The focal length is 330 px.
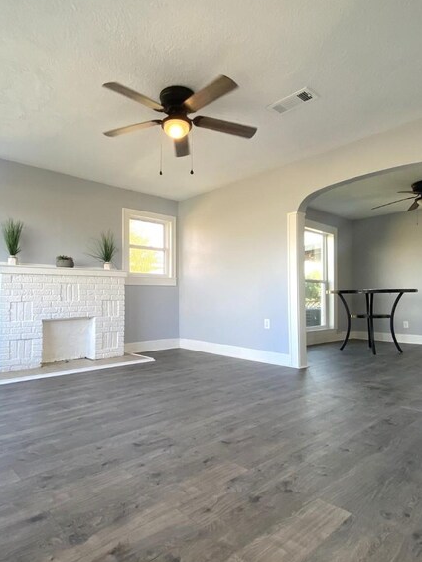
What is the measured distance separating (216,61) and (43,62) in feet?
4.04

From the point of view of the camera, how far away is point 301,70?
259cm

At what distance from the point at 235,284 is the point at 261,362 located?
1.17 m

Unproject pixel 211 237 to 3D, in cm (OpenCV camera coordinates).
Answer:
(-4, -68, 534)

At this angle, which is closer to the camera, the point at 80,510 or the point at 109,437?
the point at 80,510

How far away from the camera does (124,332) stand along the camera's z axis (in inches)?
195

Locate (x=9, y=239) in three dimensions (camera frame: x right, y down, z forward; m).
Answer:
(-2.43, -0.49, 3.75)

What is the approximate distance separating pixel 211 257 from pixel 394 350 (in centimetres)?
345

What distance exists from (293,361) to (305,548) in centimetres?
312

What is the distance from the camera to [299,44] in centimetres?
234

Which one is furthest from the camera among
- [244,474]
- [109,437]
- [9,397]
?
[9,397]

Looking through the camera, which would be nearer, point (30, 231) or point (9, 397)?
point (9, 397)

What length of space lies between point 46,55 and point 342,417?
3340 millimetres

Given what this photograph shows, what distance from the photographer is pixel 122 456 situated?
1.81 metres

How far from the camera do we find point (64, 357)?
4237mm

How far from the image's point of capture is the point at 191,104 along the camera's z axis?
8.27 feet

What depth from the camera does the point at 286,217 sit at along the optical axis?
4388 mm

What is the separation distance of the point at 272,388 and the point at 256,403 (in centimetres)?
51

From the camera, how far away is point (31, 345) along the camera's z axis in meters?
3.72

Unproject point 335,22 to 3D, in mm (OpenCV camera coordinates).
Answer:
(730, -1568, 2180)

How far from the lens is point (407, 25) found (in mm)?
2244

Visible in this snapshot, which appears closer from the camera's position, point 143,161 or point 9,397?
point 9,397

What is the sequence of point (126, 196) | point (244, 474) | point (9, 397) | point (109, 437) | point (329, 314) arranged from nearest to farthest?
point (244, 474) → point (109, 437) → point (9, 397) → point (126, 196) → point (329, 314)
